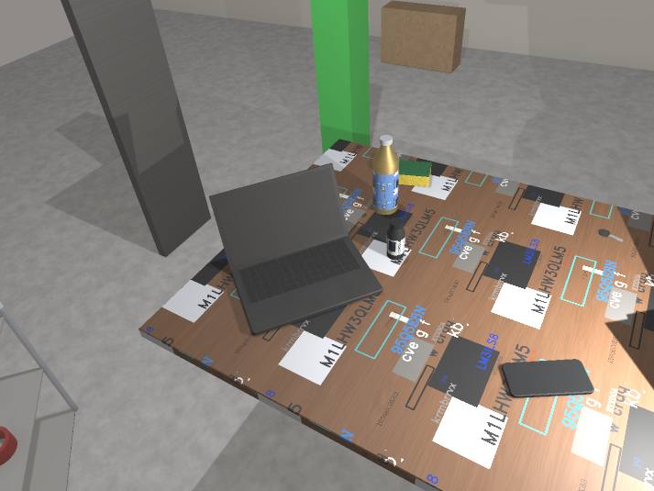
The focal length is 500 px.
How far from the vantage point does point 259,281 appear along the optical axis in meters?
1.158

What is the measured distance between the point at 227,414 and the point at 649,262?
133.9cm

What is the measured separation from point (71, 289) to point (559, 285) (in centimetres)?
201.0

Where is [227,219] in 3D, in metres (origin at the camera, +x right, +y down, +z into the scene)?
(-0.229, -0.059, 1.161)

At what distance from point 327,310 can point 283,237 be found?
8.85 inches

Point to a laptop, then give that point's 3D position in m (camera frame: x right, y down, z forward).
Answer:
[291, 249], at (-0.087, 0.009, 1.221)

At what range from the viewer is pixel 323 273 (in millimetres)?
1163

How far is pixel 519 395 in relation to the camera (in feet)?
2.989

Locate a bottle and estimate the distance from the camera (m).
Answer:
(395, 239), 1.156 m

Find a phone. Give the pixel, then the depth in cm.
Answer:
(547, 378), 93.2 cm

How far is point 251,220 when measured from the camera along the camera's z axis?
1178mm

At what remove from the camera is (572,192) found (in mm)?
2529

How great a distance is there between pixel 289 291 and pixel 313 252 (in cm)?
13.3

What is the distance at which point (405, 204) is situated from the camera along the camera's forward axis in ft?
4.446

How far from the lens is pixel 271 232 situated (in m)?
1.197

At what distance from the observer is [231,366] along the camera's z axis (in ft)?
3.297

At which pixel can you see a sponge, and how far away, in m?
[415, 172], 1.391 m

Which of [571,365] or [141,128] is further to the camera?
[141,128]

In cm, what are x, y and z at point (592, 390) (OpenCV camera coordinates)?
(47.2, 25.8, 90.8)
